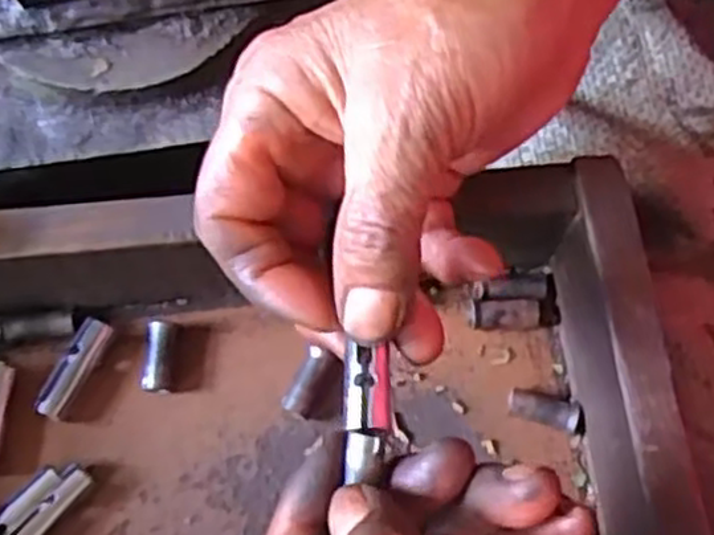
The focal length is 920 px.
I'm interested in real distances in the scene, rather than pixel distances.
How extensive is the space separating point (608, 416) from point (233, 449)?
0.420 feet

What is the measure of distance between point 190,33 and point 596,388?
18.4cm

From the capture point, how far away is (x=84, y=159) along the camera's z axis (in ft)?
1.060

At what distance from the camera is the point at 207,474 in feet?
1.042

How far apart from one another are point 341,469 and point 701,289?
0.560 ft

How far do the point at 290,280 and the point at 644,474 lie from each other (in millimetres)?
119

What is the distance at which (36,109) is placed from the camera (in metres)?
0.320

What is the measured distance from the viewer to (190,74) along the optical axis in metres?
0.318

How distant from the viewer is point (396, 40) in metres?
0.222

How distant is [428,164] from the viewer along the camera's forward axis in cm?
22.1

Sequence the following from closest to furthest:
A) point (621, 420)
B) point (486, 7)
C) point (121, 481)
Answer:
point (486, 7), point (621, 420), point (121, 481)

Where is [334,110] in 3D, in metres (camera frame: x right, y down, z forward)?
(-0.006, -0.040, 0.234)

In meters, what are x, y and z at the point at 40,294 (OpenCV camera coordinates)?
(-0.113, 0.010, 0.328)

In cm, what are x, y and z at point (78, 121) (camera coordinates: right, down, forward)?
(-9.7, -5.1, 32.0)

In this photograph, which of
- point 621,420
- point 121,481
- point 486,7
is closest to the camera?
point 486,7

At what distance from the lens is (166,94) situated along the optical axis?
0.320 metres

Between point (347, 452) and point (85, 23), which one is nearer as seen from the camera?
point (347, 452)

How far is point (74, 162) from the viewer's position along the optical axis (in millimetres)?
323

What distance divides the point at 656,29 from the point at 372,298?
18.4cm

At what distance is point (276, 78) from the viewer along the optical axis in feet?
0.774

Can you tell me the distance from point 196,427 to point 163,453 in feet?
0.047

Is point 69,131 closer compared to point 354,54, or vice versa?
point 354,54
